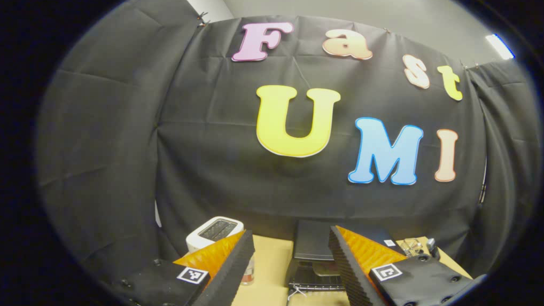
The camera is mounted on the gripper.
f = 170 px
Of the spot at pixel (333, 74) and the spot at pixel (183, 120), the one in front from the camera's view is the spot at pixel (333, 74).
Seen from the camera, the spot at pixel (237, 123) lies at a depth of 0.704 metres.
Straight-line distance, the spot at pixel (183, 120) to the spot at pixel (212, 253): 0.790 metres.
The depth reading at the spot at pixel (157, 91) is 0.654 metres.
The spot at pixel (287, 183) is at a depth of 0.693 metres.
